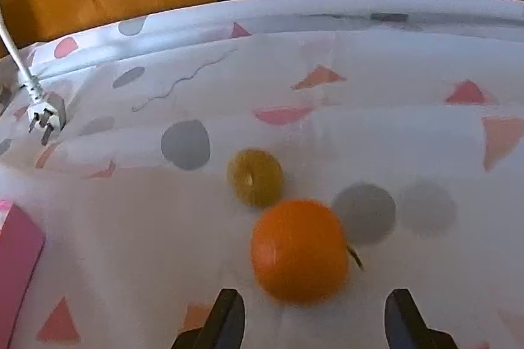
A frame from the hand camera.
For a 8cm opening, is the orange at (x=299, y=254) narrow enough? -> Yes
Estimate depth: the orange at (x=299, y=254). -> 13.1cm
